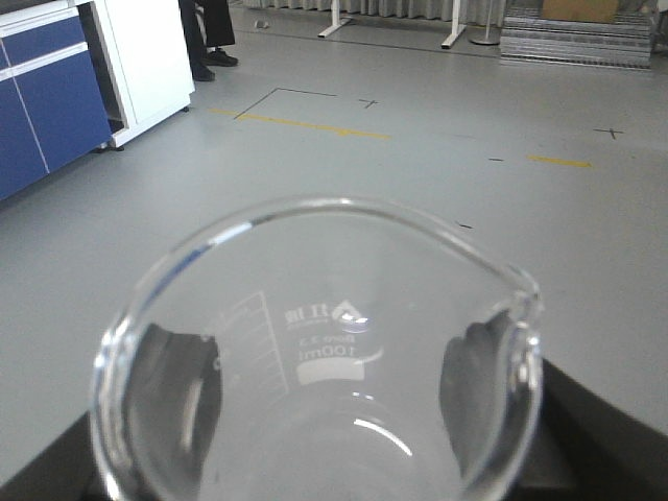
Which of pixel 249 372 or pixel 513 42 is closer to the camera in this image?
pixel 249 372

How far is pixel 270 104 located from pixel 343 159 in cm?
86.1

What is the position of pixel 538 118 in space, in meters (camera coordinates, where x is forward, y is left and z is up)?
(2.899, -1.134, 0.653)

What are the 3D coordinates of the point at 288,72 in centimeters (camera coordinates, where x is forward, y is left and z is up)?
(363.2, 32.1, 114.4)

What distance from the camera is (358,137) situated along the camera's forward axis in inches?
107.78

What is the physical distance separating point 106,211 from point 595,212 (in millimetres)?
2011

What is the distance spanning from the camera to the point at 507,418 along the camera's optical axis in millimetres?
97

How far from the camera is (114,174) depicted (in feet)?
8.04

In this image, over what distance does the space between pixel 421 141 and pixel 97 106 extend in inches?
62.59

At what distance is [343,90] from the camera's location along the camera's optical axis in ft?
10.88

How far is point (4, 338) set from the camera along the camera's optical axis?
157.6cm

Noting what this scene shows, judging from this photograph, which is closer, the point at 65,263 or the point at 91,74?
the point at 65,263

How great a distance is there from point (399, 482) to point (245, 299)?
5.6 centimetres

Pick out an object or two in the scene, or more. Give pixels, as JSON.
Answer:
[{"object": "beaker", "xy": [325, 350]}]

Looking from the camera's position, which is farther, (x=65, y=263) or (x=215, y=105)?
(x=215, y=105)

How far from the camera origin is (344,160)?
251.6 cm

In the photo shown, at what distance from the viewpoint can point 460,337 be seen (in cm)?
11.9

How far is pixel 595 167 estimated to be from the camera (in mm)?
2426
